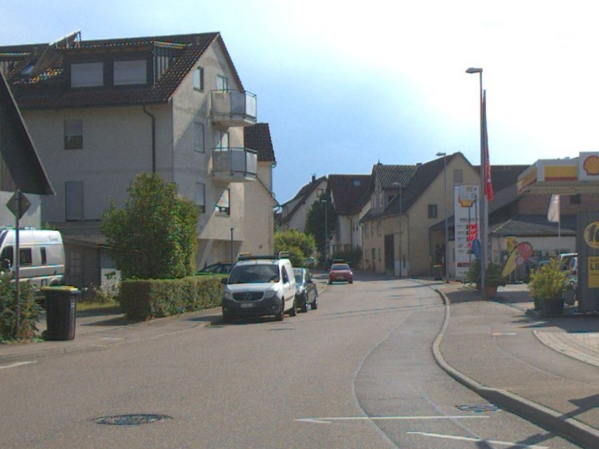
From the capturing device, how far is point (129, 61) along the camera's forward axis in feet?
174

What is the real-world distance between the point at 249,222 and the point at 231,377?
184 feet

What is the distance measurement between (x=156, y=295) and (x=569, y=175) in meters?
22.5

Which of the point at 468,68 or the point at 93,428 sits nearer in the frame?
the point at 93,428

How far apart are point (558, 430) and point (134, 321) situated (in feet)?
72.6

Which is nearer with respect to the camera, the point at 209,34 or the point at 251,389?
the point at 251,389

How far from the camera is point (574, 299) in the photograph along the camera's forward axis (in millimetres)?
32666

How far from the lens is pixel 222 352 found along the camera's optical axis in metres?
19.6

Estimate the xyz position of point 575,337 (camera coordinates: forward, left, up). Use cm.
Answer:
(2015, -508, -200)

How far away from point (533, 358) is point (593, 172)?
32.4 metres

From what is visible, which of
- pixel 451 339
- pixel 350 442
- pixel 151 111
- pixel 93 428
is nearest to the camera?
pixel 350 442

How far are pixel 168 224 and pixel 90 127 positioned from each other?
18.2m

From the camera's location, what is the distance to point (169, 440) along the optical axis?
9.72 m

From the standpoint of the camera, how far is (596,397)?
11157mm

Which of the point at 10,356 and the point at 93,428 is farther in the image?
the point at 10,356

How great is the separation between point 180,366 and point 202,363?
0.39m

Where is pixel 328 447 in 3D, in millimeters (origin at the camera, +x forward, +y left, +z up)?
(9152, -236, -1755)

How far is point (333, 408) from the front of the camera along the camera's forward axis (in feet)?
38.6

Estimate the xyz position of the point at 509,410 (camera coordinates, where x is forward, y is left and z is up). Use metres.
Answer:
(11.33, -2.17, -1.84)

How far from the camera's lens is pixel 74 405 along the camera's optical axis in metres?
12.4

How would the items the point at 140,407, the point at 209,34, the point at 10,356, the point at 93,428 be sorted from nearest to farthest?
the point at 93,428 → the point at 140,407 → the point at 10,356 → the point at 209,34

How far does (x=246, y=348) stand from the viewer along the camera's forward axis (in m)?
20.5

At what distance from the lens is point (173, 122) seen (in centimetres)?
5194
